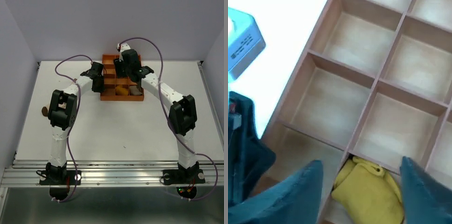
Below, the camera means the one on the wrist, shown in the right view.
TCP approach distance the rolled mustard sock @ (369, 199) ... 40 millimetres
